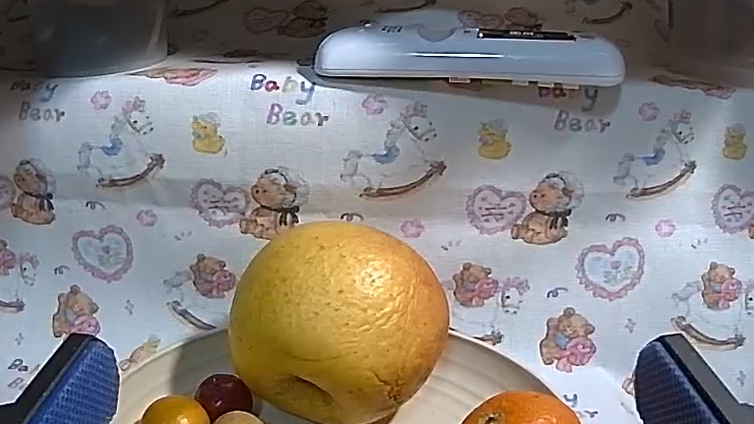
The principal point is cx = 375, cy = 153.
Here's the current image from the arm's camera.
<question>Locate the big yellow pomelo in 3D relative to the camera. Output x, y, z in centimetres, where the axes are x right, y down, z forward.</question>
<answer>(-1.6, 5.7, 22.2)</answer>
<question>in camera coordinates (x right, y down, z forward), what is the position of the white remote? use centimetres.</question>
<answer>(2.3, -4.9, 27.3)</answer>
